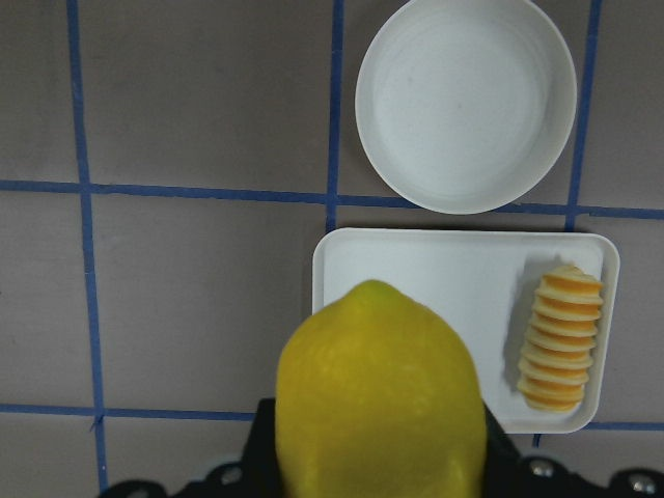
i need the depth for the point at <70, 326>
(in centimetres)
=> roughly 49.3 centimetres
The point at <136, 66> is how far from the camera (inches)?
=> roughly 17.2 inches
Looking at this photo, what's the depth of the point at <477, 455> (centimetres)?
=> roughly 12.8 centimetres
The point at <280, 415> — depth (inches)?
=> roughly 5.4 inches
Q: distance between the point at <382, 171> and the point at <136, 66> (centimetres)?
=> roughly 24.3 centimetres
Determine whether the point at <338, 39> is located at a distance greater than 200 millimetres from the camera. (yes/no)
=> yes
